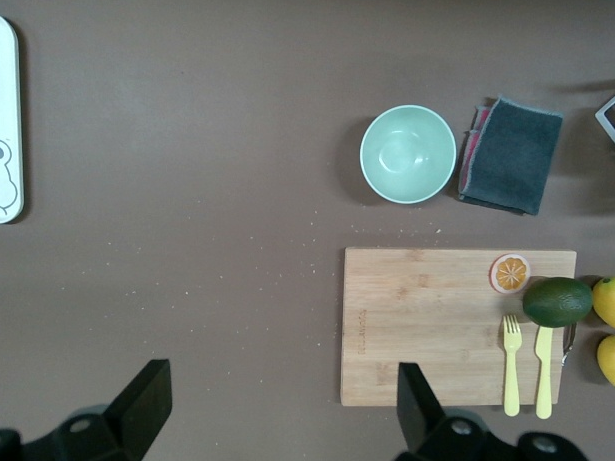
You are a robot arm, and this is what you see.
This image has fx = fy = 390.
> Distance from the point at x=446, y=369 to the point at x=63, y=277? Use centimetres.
Approx. 56.4 cm.
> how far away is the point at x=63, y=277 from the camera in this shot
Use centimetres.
Approx. 54.6 cm.
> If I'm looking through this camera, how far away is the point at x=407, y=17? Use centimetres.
Approx. 49.8 cm.
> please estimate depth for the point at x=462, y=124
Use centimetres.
Approx. 51.9 cm.
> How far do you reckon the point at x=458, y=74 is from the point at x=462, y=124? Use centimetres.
Approx. 6.6 cm.
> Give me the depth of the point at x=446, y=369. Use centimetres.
Approx. 55.9 cm.
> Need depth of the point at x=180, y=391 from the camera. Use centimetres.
Approx. 57.6 cm.
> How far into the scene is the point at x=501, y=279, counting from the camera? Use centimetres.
Approx. 53.5 cm.
